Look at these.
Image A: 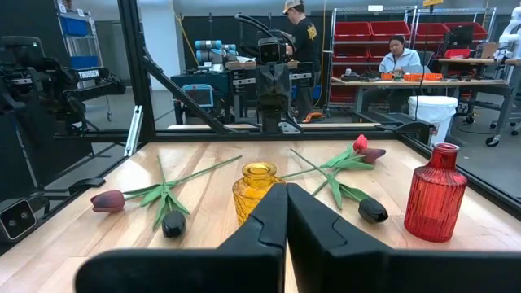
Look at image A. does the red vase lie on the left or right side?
Right.
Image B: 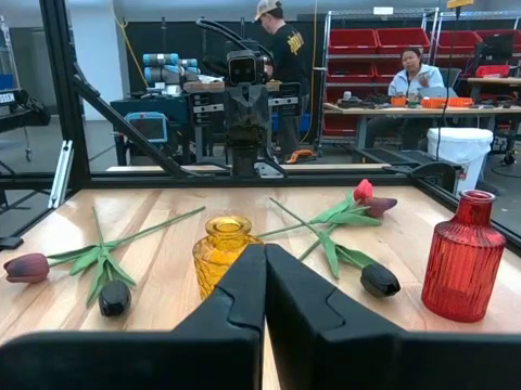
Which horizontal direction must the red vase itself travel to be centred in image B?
Left.
